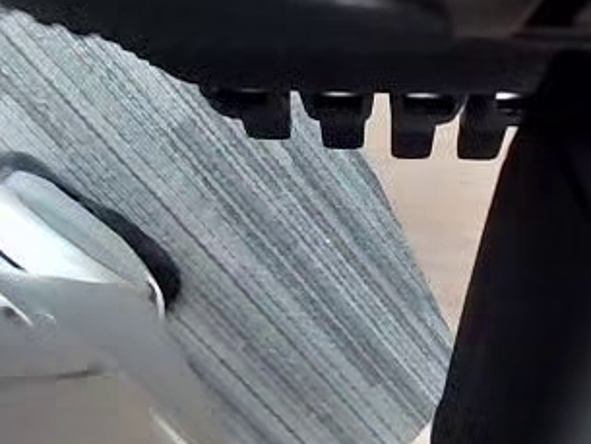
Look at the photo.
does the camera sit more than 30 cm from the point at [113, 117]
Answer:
yes
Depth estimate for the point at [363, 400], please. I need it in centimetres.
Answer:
around 64.1 cm
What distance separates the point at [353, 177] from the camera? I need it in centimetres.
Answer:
around 62.6 cm
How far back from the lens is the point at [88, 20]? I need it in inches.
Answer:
around 2.6 in
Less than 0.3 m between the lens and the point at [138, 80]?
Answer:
no
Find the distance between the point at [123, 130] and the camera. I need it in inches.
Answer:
around 22.3 in
